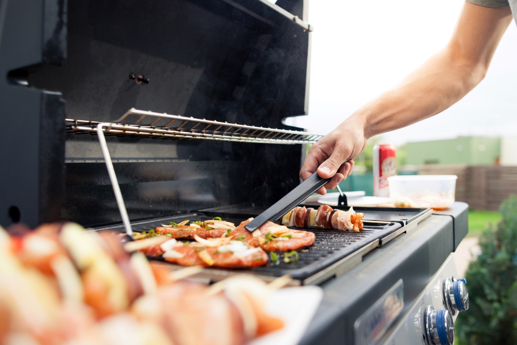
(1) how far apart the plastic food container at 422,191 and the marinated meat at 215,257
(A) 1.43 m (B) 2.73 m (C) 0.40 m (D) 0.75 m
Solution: D
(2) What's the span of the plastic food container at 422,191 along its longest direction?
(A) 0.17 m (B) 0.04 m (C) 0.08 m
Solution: A
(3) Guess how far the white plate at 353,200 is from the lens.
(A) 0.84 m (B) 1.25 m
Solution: B
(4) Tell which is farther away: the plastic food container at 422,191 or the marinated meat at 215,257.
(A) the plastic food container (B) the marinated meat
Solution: A
